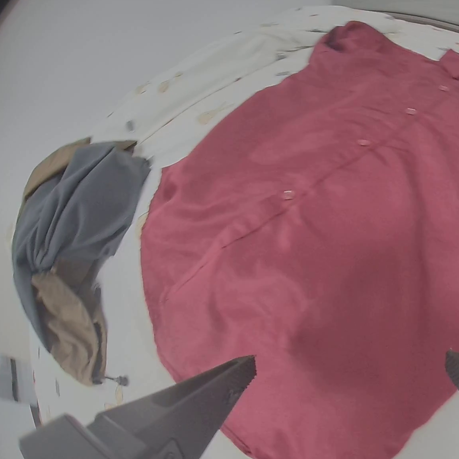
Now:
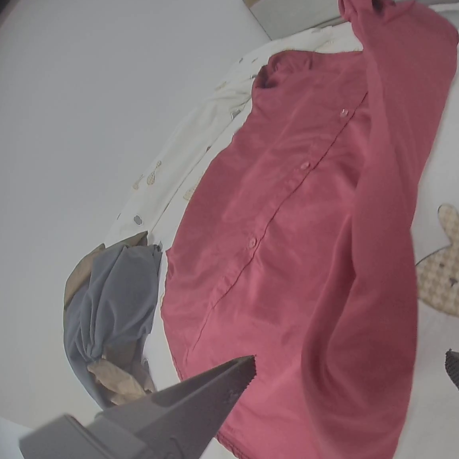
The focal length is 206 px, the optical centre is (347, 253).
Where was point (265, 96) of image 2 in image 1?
[329, 56]
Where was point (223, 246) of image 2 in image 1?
[247, 186]
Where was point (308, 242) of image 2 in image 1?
[358, 217]
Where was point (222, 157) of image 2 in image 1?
[269, 95]
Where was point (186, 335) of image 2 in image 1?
[171, 269]
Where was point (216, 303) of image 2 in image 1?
[227, 244]
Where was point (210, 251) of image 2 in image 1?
[228, 186]
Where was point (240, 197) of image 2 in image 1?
[278, 142]
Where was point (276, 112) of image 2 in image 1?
[334, 76]
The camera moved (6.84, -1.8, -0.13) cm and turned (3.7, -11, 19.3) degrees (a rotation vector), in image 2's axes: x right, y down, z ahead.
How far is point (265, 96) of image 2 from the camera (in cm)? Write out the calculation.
In image 1: (329, 56)
Lens distortion: too large to triangulate
Estimated depth ≈ 33.0 cm
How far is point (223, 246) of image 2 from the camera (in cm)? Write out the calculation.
In image 1: (247, 186)
Lens distortion: too large to triangulate
Estimated depth ≈ 23.1 cm
